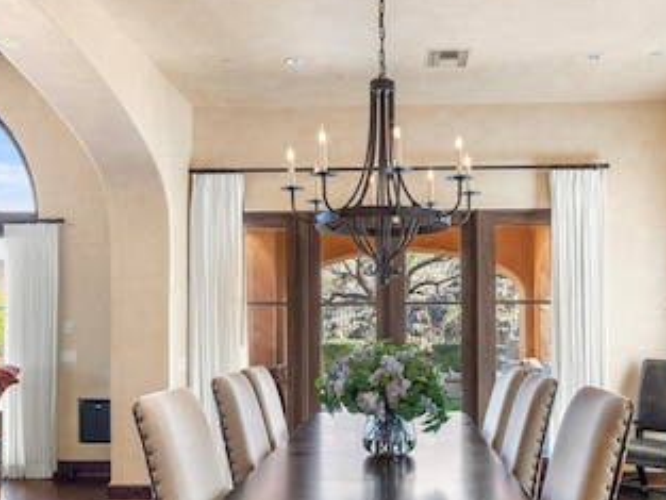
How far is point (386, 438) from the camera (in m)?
2.717
